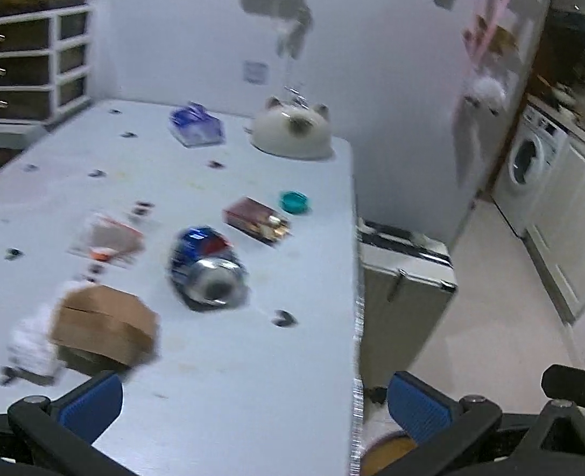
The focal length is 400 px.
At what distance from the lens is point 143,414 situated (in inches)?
13.15

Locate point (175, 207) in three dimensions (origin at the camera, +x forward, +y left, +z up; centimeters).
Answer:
(62.7, 18.6, 5.1)

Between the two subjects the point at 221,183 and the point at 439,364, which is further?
the point at 439,364

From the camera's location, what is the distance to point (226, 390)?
1.241ft

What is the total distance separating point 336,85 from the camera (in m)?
0.95

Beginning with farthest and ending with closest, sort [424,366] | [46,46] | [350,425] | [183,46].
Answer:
[424,366] > [183,46] > [46,46] > [350,425]

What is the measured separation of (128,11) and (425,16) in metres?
0.74

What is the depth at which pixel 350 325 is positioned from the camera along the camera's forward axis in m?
0.49

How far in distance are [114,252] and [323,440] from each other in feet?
1.17

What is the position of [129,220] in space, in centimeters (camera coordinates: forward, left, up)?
(57.4, 24.4, 3.0)

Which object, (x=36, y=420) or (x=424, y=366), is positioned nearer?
(x=36, y=420)

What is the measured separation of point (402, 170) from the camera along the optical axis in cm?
104.5

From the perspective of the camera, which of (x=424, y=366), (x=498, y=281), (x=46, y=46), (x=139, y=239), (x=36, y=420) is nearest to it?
(x=36, y=420)

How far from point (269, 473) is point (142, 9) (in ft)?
3.41

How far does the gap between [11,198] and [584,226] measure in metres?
2.40

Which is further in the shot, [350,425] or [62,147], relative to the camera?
[62,147]

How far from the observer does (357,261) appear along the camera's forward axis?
60.0 cm

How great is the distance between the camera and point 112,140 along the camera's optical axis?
791mm

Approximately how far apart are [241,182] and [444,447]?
0.68 meters

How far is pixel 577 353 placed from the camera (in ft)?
5.16

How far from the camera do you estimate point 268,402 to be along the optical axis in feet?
1.23

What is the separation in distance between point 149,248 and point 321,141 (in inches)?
18.25

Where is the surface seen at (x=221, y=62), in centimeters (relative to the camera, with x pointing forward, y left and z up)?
(94.2, 16.8, 44.9)
